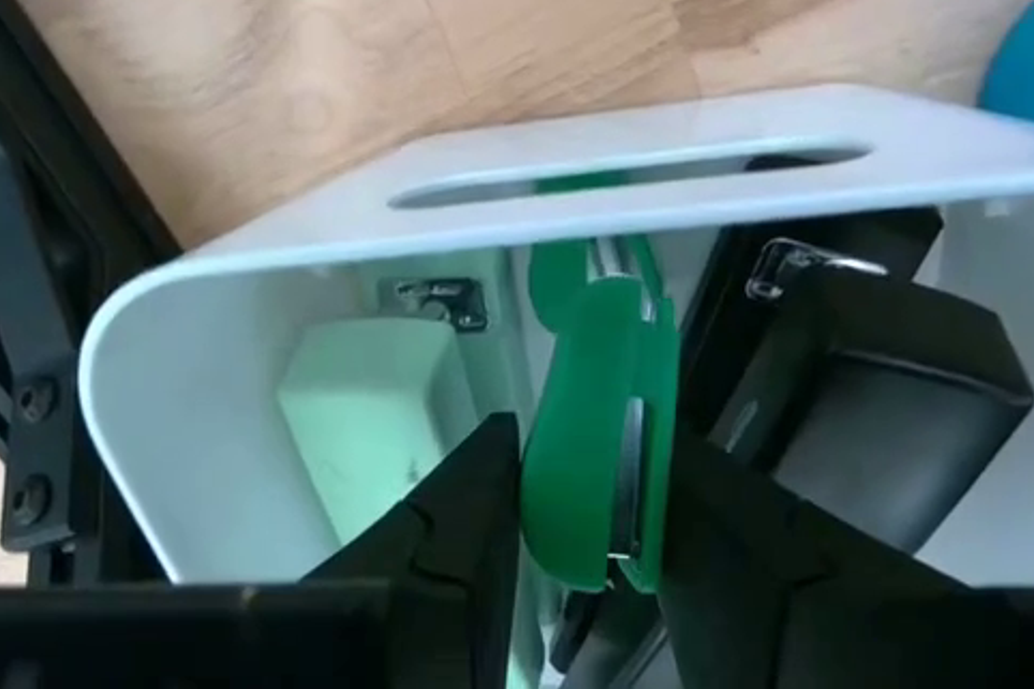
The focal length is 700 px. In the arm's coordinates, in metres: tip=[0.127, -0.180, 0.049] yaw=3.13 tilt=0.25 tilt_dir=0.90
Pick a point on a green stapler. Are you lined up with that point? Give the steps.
Green stapler: pixel (588, 426)
Spot straight below the gripper: (573, 435)
Offset right in the image ≈ 0.002 m
Offset up in the image ≈ 0.016 m
Image right, in the arm's axes = (cos(yaw), sin(yaw)) = (cos(3.13), sin(3.13)) = (-1.000, 0.012)
Image up, in the arm's axes = (-sin(yaw), cos(yaw)) = (-0.012, -1.000)
Move = offset right · image right + offset up · image up = 0.002 · (-1.000, 0.012) + 0.016 · (-0.012, -1.000) = (-0.002, -0.016) m
New position = tip + move = (0.127, -0.180) + (-0.002, -0.016) = (0.125, -0.196) m
Distance to move = √((-0.002)² + (-0.016)²) = 0.016 m
Lined up (within 0.02 m)? 0.016 < 0.02, so yes
